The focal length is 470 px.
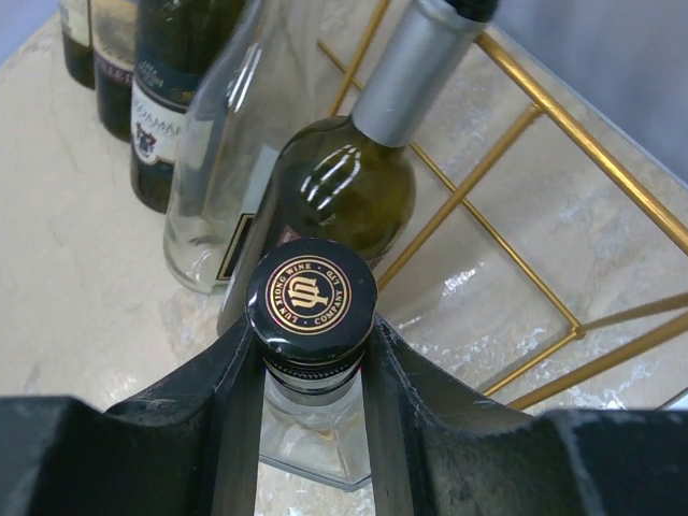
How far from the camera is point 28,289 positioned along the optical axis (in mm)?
471

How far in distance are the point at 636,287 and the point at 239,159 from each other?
28.4 cm

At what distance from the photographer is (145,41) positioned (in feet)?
0.94

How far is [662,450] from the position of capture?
0.04 meters

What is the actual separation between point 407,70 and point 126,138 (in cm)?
34.2

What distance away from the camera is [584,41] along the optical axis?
370 mm

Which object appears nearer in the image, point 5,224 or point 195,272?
point 195,272

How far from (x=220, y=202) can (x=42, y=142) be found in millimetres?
347

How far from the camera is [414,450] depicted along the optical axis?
0.07m

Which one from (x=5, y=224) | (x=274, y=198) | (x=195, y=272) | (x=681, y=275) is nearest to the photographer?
(x=274, y=198)

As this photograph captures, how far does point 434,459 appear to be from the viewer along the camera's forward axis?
0.07 m

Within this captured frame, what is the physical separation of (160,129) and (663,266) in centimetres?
36.6

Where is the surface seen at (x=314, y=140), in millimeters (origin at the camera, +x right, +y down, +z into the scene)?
(-14, -55, 219)

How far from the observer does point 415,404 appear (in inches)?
3.16

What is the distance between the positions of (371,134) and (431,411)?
0.467ft

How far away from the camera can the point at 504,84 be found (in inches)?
15.34

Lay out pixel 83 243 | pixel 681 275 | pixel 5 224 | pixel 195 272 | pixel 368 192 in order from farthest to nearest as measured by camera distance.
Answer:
pixel 5 224 → pixel 83 243 → pixel 195 272 → pixel 681 275 → pixel 368 192

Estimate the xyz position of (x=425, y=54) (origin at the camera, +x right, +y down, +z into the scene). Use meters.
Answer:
(0.029, -0.073, 0.168)

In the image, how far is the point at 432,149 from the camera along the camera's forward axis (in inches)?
15.43

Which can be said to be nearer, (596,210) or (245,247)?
(245,247)

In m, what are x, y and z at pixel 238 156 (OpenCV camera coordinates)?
(-0.063, -0.060, 0.276)

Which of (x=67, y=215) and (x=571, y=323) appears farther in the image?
(x=67, y=215)

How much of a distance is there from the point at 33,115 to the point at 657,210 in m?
0.61
